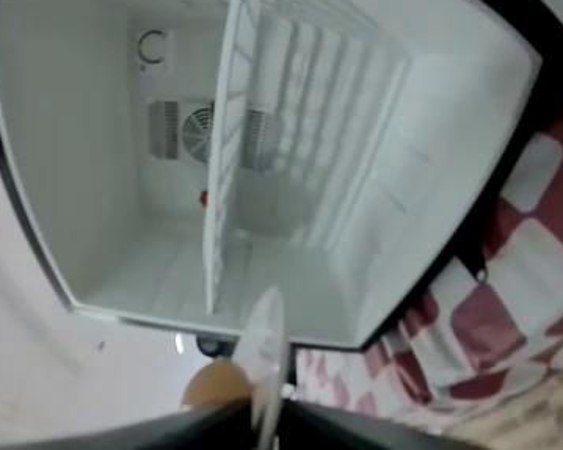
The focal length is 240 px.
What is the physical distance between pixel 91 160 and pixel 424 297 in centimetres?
45.2

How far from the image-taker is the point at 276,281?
356 millimetres

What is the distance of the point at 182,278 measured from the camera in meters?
0.320

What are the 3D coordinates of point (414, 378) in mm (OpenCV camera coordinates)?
(169, 175, 229)

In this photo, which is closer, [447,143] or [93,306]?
[447,143]

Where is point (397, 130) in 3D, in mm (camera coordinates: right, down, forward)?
(153, -129, 307)

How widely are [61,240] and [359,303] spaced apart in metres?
0.399

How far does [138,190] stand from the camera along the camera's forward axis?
380 millimetres

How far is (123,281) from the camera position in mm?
289

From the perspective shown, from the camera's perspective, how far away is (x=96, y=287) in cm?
26.8

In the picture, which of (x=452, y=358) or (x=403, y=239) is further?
(x=403, y=239)

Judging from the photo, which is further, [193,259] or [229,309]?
[193,259]

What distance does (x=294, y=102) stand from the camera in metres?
0.333

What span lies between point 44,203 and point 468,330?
457 millimetres

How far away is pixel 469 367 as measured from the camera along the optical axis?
0.576 feet

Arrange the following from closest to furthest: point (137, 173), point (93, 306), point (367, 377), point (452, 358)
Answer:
point (452, 358) → point (93, 306) → point (367, 377) → point (137, 173)

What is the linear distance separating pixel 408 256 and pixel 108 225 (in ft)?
1.321

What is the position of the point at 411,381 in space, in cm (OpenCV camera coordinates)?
(16.7, 18.2, 23.2)

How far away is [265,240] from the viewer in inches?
17.21

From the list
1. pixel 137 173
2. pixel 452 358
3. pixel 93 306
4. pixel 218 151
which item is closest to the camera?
pixel 218 151

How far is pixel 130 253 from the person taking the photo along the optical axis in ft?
1.109

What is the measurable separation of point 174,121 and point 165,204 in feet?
0.478

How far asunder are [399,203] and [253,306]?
229 millimetres
